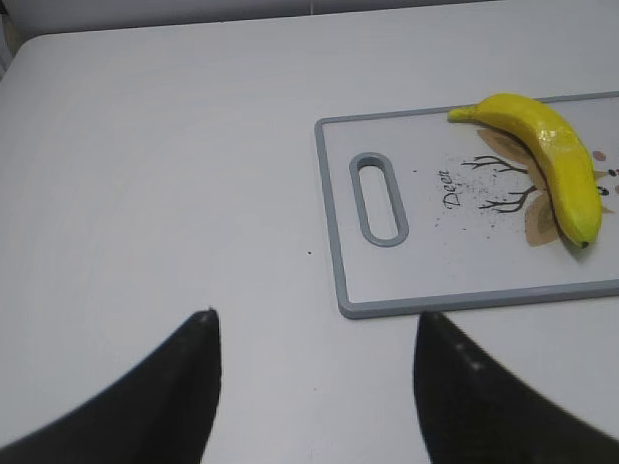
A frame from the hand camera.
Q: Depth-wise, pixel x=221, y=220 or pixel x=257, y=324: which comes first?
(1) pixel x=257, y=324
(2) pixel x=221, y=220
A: 1
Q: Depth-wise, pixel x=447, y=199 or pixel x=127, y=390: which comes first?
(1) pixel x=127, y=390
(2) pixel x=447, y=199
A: 1
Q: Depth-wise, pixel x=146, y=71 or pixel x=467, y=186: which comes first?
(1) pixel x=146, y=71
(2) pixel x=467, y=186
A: 2
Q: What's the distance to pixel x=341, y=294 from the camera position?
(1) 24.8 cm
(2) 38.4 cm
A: 2
